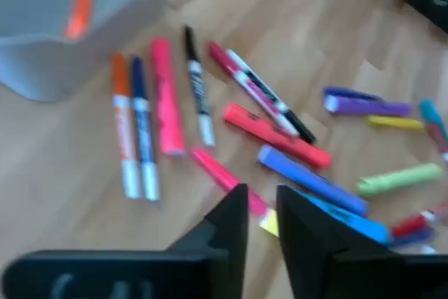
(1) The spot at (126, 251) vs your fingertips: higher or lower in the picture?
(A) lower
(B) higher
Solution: A
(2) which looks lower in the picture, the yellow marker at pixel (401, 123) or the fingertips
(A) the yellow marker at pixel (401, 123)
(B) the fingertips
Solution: B
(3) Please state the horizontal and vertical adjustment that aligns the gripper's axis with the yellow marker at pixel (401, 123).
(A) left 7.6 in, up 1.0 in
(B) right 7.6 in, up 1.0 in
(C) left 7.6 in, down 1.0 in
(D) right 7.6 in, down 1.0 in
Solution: D
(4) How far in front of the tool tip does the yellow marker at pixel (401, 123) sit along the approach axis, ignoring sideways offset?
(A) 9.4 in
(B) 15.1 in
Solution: A
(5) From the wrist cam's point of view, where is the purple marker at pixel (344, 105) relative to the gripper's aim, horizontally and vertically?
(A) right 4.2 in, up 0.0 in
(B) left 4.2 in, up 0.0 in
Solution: A
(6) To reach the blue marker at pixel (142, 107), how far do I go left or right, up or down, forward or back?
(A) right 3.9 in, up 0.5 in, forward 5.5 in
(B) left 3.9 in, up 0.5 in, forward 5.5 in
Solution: B
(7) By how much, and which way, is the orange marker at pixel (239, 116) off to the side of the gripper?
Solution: Left 0.5 in.
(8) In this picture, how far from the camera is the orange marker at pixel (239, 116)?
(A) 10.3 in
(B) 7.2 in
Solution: A
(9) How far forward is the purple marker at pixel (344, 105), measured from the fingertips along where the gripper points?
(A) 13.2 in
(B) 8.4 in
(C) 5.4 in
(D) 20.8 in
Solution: B
